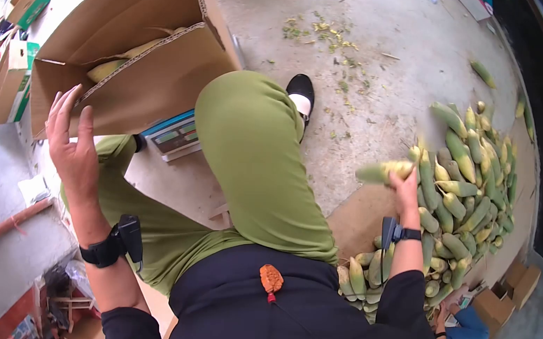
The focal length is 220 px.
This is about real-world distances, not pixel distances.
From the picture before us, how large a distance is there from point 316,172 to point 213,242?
0.434 metres

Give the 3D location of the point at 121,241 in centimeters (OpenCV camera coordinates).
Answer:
(-20.8, 9.7, 23.4)

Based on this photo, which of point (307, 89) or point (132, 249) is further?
point (307, 89)

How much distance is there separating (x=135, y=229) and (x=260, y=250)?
18.9 centimetres

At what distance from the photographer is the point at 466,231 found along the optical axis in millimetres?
542

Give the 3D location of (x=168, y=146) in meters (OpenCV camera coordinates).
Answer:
(-0.324, -0.077, 0.627)

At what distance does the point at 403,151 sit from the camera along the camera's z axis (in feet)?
2.213

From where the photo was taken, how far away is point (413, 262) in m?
0.336

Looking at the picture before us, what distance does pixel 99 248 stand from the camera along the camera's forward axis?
196 millimetres

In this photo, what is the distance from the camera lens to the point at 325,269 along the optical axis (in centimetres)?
32.9

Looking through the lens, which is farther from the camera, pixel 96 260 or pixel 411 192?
pixel 411 192

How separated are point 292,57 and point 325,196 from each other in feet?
1.535

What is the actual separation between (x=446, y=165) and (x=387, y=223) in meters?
0.489

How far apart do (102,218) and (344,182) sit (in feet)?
2.202

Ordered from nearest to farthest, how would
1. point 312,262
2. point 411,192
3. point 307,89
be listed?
point 312,262 → point 411,192 → point 307,89

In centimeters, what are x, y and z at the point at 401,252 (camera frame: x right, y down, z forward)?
(27.0, 16.7, 36.2)

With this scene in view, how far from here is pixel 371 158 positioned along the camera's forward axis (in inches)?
26.59

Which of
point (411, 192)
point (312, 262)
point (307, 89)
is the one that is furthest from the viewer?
point (307, 89)

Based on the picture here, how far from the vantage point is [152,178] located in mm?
697

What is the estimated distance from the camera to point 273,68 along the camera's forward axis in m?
0.621

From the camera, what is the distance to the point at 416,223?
0.391 metres

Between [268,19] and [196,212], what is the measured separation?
71.6 cm
